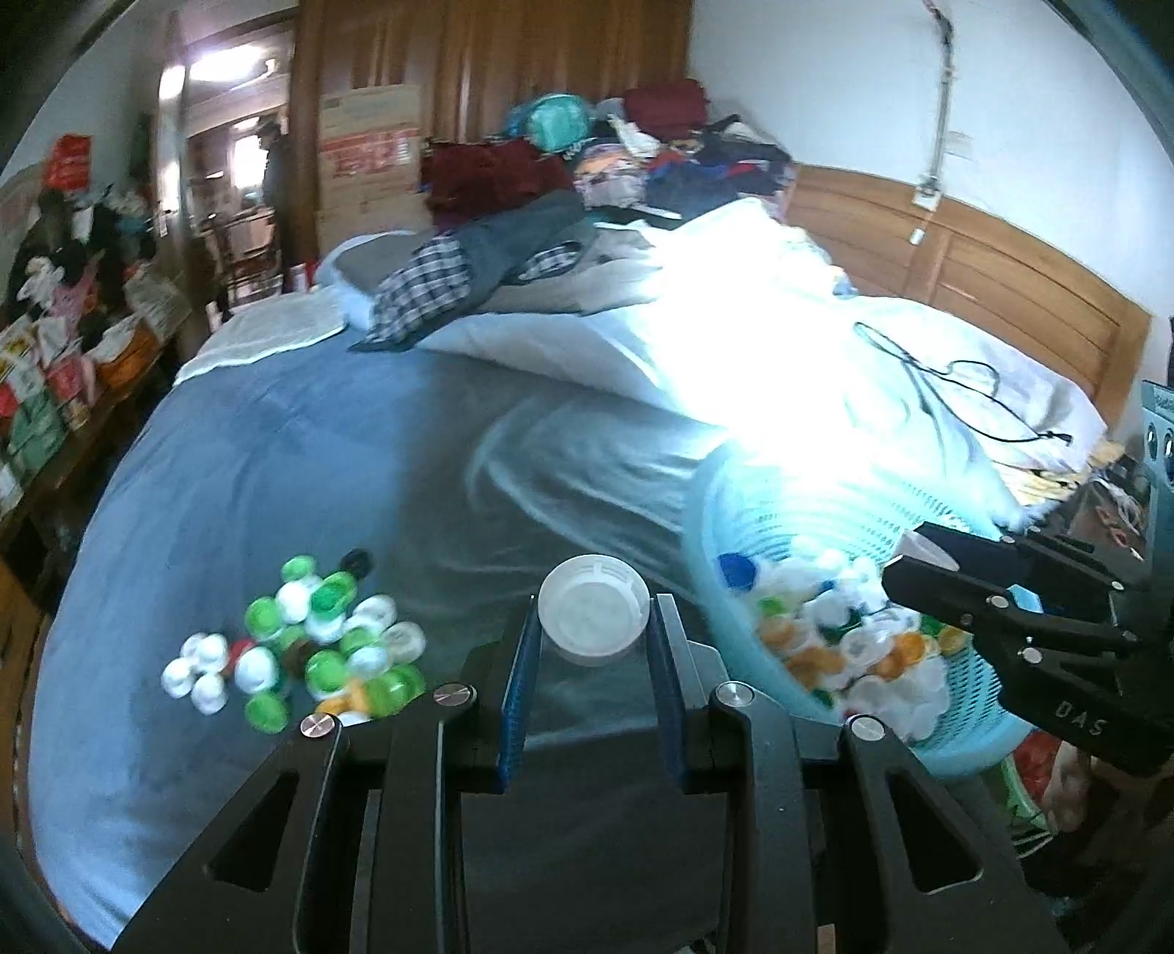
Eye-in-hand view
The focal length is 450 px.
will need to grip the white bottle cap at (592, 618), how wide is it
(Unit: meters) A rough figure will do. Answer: 0.03 meters.
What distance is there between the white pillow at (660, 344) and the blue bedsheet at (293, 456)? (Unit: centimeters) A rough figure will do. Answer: 56 centimeters.
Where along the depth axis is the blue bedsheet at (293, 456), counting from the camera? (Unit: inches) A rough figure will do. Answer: 19 inches.
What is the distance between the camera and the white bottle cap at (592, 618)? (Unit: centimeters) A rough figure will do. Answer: 11 centimeters.
